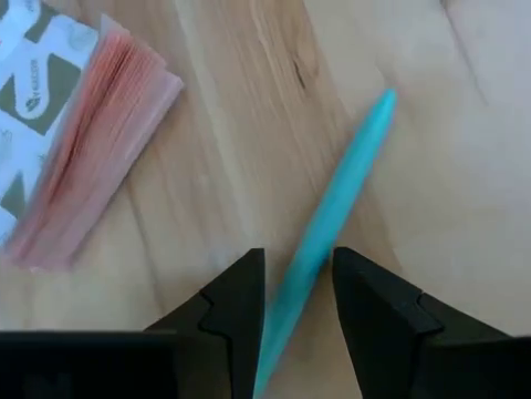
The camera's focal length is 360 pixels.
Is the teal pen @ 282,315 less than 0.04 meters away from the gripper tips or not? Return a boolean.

True

